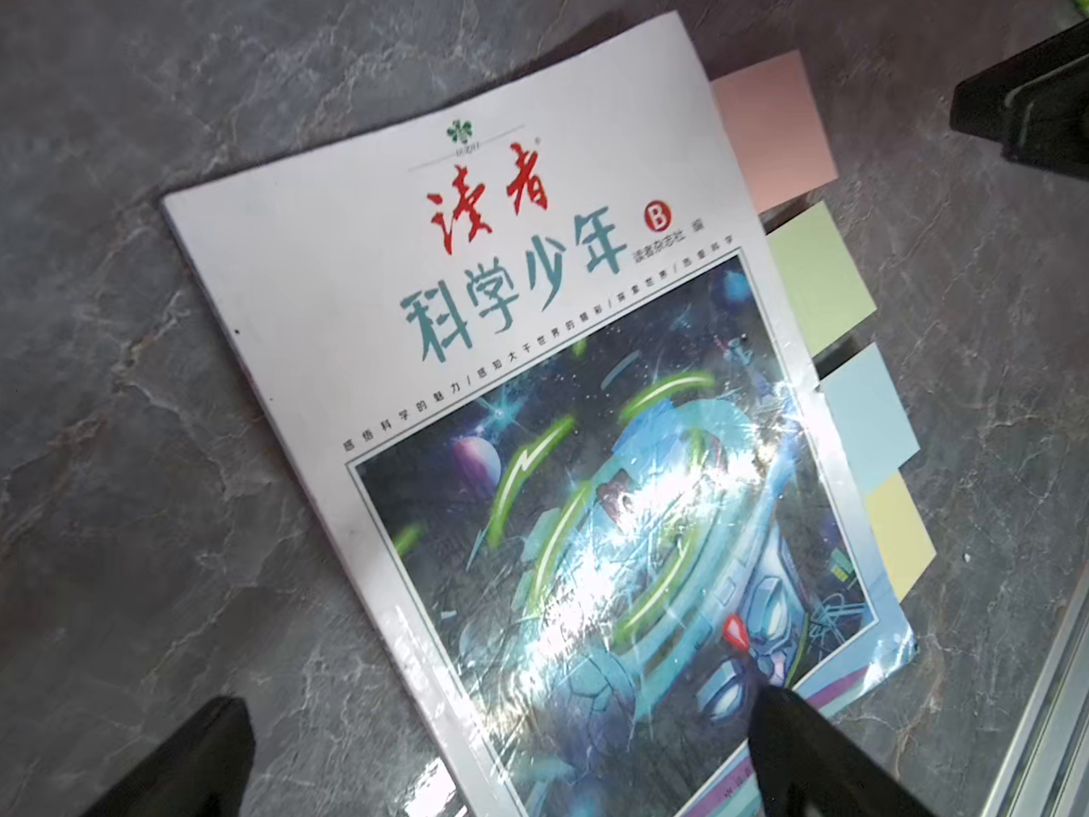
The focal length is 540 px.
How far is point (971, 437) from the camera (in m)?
0.28
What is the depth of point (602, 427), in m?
0.20
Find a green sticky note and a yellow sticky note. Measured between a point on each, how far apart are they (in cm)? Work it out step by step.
Green sticky note: pixel (827, 295), depth: about 23.9 cm
Yellow sticky note: pixel (903, 540), depth: about 25.2 cm
Offset across the image: about 11.3 cm
Depth offset = 25.2 - 23.9 = 1.3 cm
Total distance = sqrt(offset across the image^2 + depth offset^2) = sqrt(11.3^2 + 1.3^2) = 11.4 cm
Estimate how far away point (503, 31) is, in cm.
19.8
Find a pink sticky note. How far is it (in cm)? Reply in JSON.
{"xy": [763, 96], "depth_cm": 22.4}
